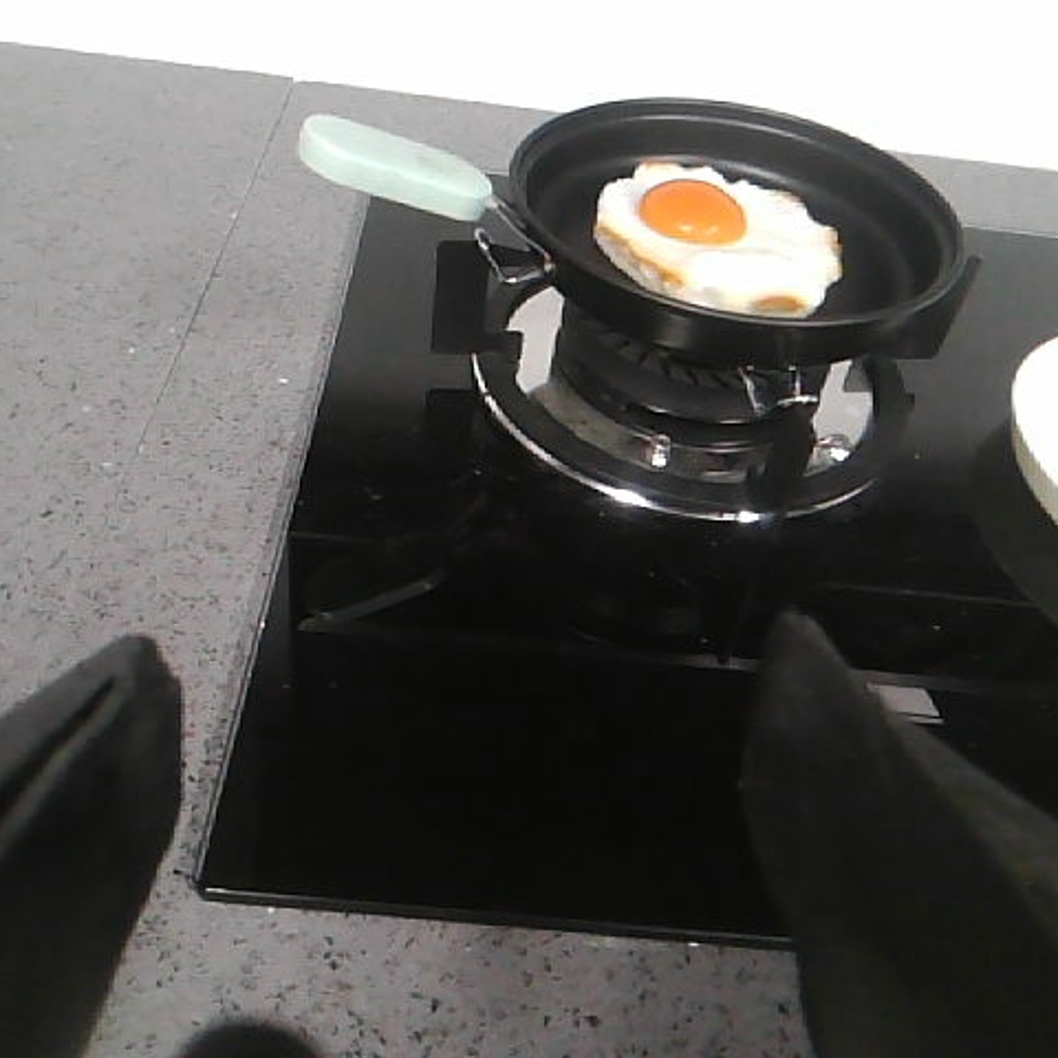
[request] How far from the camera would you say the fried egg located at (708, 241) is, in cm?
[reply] about 39.5cm
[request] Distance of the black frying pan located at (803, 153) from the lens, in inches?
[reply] about 17.7in
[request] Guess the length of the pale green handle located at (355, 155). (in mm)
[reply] about 61mm
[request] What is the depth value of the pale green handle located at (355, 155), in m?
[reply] about 0.332m
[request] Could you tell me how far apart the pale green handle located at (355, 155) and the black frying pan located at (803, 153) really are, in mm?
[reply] about 210mm
